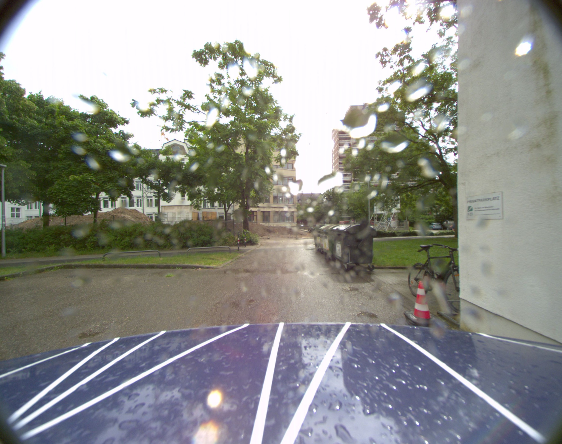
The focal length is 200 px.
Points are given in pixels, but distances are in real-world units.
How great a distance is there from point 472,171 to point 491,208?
492mm

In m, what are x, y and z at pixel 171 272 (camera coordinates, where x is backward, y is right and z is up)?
(-6.62, -3.71, -1.63)

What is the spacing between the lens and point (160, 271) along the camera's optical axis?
6.70 m

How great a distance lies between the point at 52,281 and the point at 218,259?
499cm

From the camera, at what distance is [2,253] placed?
31.2ft

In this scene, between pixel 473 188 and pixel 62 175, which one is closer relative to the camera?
pixel 473 188

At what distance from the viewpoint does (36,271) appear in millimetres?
6831

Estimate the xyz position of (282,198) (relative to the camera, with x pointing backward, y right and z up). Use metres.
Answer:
(-52.37, 0.04, 6.85)

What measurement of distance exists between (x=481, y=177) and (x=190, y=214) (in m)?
46.9

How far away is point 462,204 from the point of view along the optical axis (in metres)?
2.42

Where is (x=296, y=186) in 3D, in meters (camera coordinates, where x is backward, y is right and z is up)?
(-45.89, 3.45, 8.70)

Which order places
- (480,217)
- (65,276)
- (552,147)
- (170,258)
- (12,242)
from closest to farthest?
(552,147)
(480,217)
(65,276)
(170,258)
(12,242)

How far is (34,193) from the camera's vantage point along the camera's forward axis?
1175 centimetres

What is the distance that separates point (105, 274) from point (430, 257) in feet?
30.4

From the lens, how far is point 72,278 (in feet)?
20.5

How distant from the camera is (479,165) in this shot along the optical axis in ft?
7.23

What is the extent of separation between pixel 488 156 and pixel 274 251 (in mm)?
10610

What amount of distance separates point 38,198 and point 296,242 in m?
17.7

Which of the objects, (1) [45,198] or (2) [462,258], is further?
(1) [45,198]

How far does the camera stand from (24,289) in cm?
519

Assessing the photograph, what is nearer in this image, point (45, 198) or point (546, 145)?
point (546, 145)

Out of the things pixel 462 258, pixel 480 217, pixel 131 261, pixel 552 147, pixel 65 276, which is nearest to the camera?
pixel 552 147

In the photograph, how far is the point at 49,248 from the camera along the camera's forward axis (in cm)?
1130
